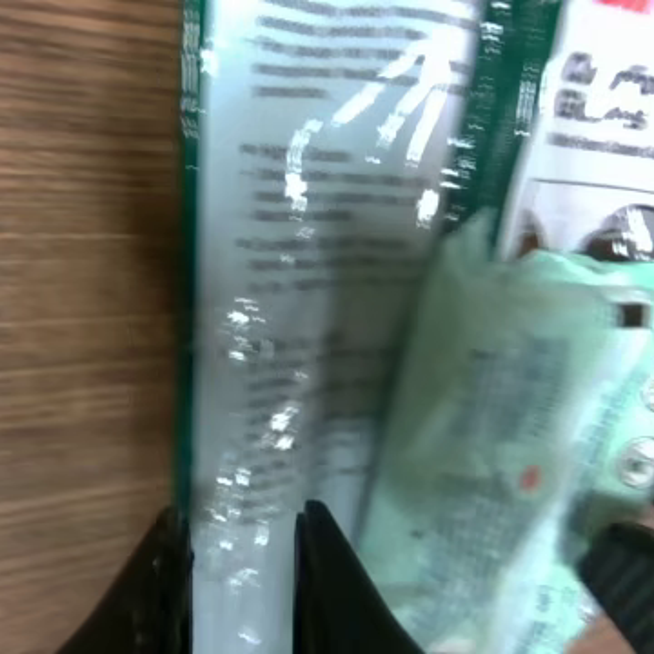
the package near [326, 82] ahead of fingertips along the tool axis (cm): 3.7
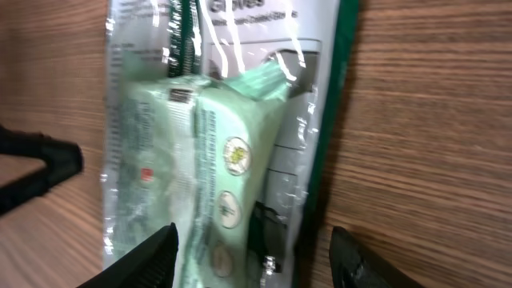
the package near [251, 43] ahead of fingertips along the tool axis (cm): 3.6
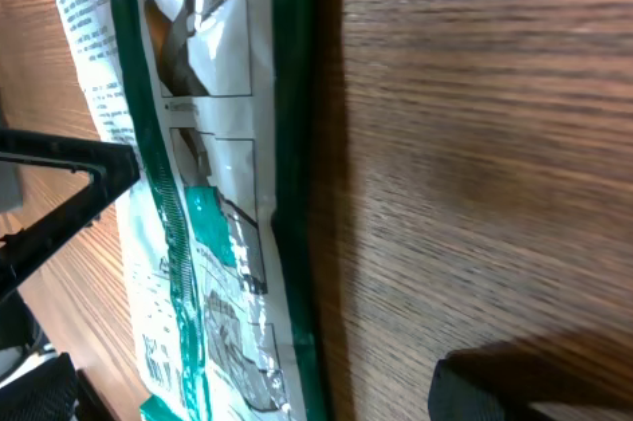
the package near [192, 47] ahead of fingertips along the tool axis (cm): 4.1
